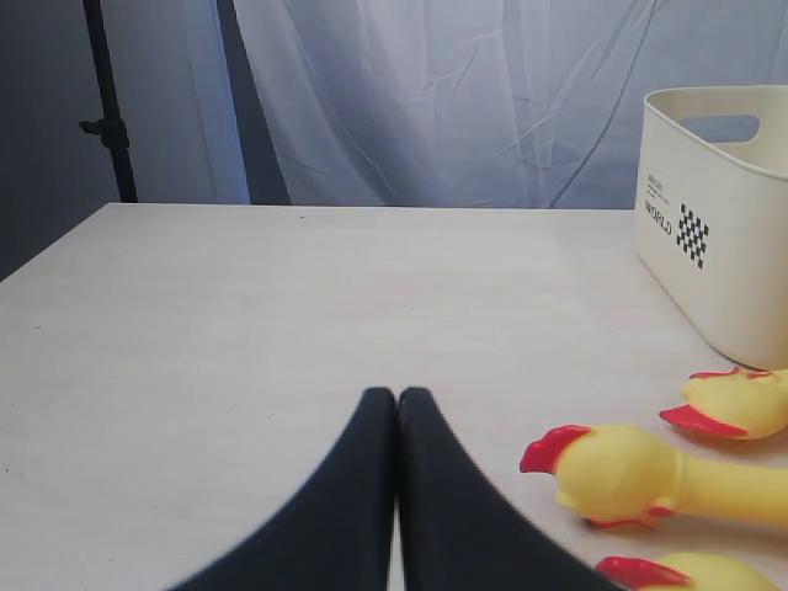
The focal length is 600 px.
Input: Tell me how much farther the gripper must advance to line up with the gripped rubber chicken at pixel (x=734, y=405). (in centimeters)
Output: 19.8cm
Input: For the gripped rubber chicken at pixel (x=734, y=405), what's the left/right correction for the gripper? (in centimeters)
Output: right by 19.3cm
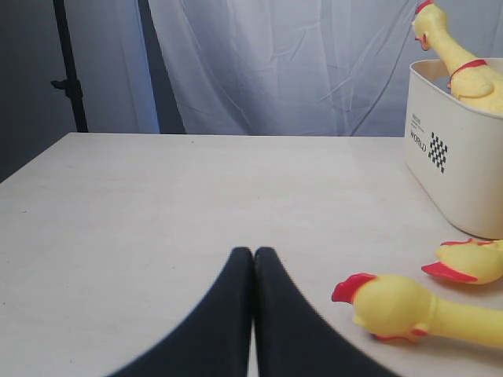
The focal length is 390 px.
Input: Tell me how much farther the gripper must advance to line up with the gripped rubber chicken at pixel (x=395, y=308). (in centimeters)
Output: 13.8cm
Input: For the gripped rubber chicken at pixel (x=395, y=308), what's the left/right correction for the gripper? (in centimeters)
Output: right by 10.7cm
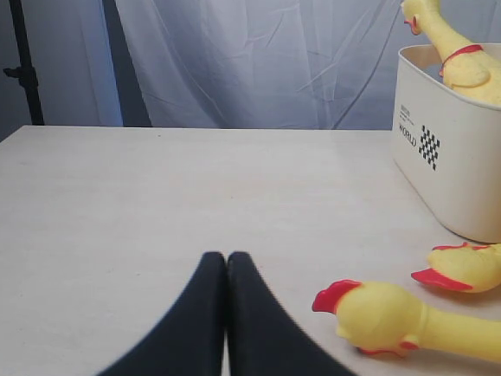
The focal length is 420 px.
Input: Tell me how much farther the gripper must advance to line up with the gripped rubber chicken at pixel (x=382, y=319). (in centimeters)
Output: 13.8cm
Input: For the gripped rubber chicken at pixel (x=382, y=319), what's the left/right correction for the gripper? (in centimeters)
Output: right by 10.7cm
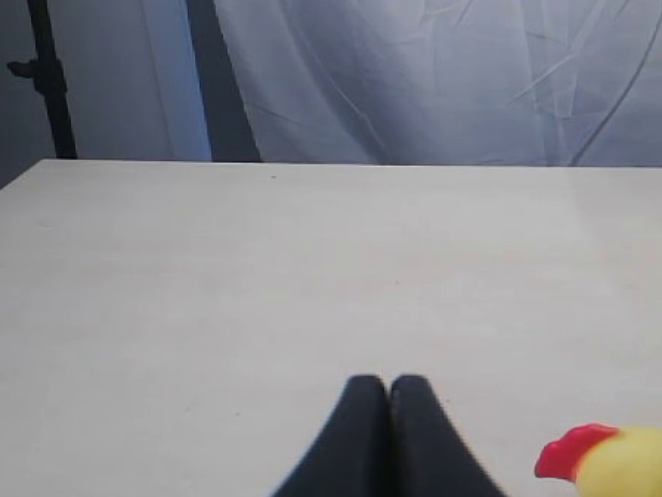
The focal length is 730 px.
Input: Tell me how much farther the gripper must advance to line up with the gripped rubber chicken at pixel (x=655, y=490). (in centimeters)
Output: 13.8cm
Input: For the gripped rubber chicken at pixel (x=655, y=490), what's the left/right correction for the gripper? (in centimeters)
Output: right by 10.7cm
